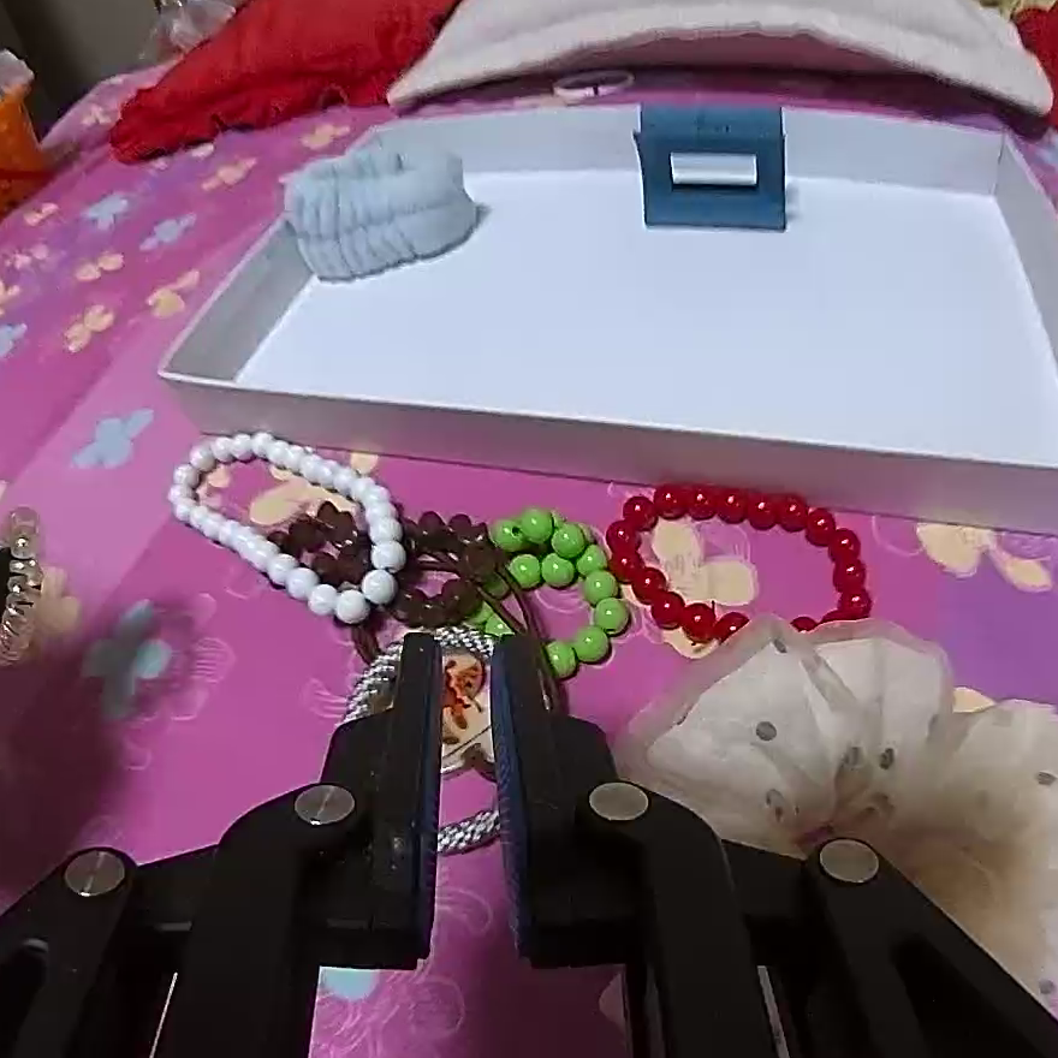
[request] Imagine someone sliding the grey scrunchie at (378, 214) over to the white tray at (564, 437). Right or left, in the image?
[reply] right
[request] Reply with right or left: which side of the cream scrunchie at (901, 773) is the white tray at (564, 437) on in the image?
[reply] left
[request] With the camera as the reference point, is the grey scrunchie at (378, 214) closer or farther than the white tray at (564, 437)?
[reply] farther
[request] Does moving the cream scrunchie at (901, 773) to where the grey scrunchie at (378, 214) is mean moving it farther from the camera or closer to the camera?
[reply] farther
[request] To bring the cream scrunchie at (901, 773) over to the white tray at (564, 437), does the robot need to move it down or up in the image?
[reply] up
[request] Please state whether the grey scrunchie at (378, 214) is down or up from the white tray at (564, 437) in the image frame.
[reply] up
